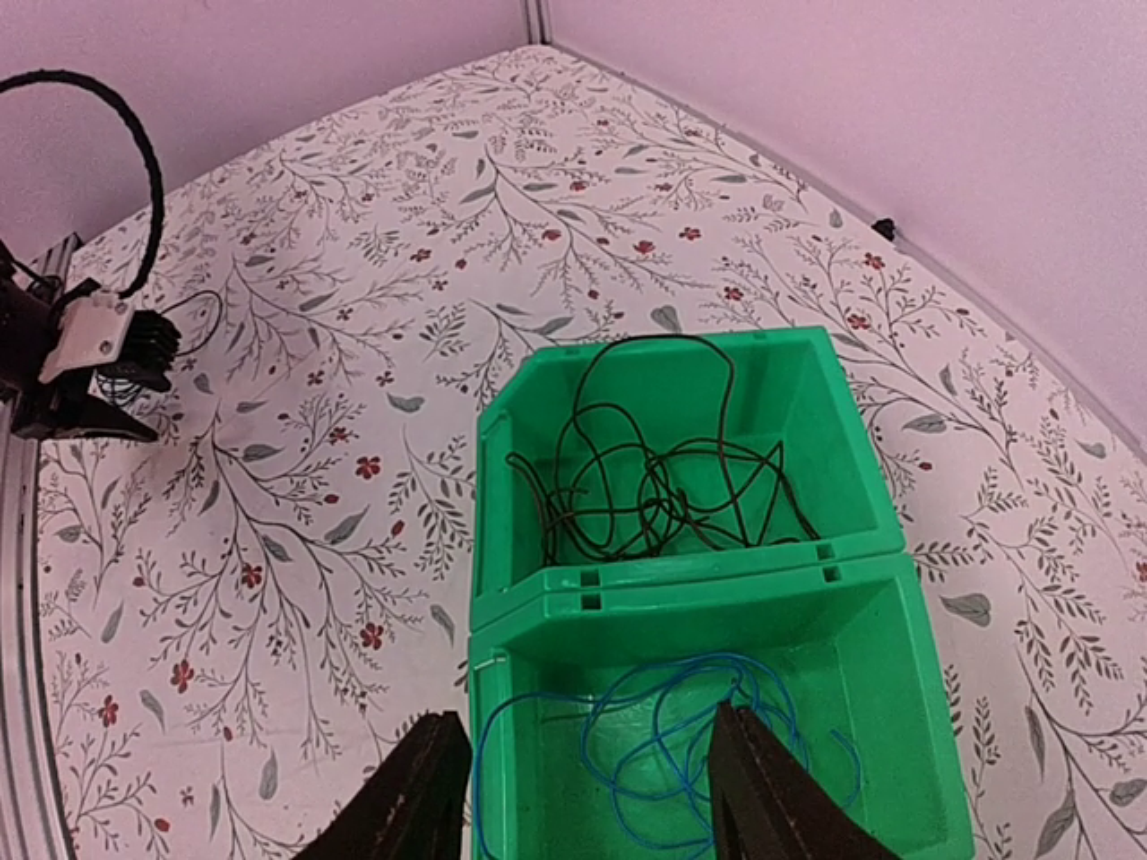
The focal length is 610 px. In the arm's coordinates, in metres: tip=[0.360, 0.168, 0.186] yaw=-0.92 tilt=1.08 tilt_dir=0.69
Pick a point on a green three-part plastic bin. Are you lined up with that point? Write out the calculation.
Green three-part plastic bin: pixel (830, 610)
Going straight down, the gripper lands at: (609, 784)
Gap right in the picture ≈ 0.093 m
Gap up in the picture ≈ 0.058 m
Picture right, in the arm's axes = (cos(yaw), sin(yaw)) = (cos(-0.92), sin(-0.92)) = (0.606, -0.796)
Picture up, in the arm's axes = (-sin(yaw), cos(yaw)) = (0.796, 0.606)
Move = gap right × picture right + gap up × picture up = 0.093 × (0.606, -0.796) + 0.058 × (0.796, 0.606) = (0.103, -0.039) m
New position = tip + move = (0.360, 0.168) + (0.103, -0.039) = (0.463, 0.129) m
Distance to move = √(0.103² + (-0.039)²) = 0.110 m
Lined up (within 0.02 m)? 0.110 ≥ 0.02, so no
